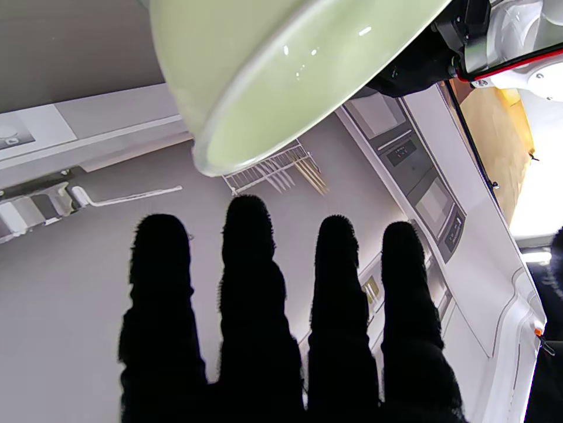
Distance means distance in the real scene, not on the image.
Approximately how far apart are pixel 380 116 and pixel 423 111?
311mm

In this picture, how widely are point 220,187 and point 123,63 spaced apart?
0.701 feet

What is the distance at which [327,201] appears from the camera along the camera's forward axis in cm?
66.1

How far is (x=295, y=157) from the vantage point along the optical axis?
65.3 centimetres

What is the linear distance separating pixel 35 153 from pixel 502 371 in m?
1.218

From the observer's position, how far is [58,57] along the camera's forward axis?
0.365 m

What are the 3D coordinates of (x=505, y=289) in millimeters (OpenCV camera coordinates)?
(808, 284, 1077)

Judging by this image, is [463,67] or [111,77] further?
[111,77]

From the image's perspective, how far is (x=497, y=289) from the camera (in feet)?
3.419

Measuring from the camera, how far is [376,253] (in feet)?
2.283

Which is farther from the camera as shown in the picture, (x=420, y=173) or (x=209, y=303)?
(x=420, y=173)

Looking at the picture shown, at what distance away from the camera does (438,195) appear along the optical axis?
3.290 feet

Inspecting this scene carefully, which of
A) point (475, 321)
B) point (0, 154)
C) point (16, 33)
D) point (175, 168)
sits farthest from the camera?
point (475, 321)

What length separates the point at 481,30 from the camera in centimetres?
28.1

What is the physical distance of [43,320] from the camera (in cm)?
39.1

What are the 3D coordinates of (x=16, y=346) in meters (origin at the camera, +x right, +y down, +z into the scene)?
(-0.283, 0.145, 0.374)

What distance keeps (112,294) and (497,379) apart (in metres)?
1.025

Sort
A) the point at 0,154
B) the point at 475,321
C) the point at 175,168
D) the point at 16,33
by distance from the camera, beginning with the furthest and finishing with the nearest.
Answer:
1. the point at 475,321
2. the point at 175,168
3. the point at 0,154
4. the point at 16,33

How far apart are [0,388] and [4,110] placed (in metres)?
0.312

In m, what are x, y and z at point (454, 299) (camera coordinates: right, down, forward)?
(0.501, 0.254, 0.879)

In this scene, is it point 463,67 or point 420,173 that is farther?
point 420,173

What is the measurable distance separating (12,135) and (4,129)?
10 mm

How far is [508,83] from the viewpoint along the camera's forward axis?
291mm
